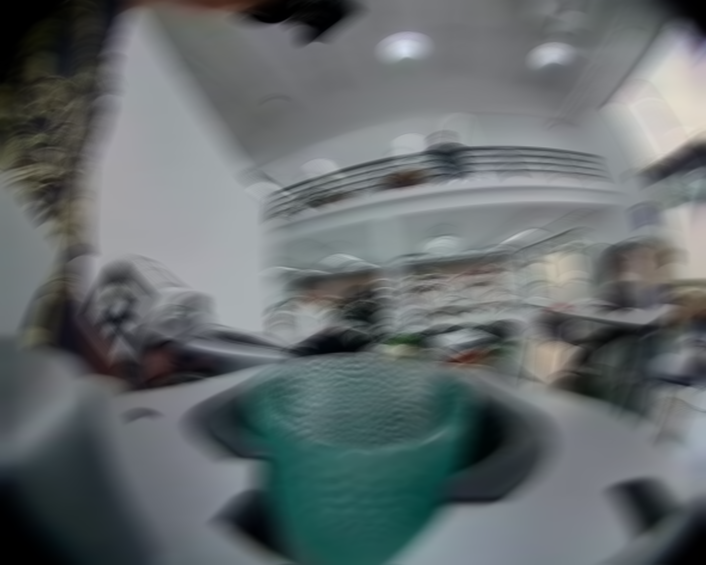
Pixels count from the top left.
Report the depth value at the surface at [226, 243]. 3.8 ft
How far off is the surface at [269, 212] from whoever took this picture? 5.5 ft
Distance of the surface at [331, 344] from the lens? 5.0 ft
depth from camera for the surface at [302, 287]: 6.1 ft
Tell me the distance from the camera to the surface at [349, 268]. 25.7 ft
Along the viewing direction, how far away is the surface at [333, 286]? 27.2 ft
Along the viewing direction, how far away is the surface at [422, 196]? 9.2 ft
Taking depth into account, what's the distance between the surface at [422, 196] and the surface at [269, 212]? 8.1 ft
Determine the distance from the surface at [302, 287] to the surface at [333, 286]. 21.1 ft
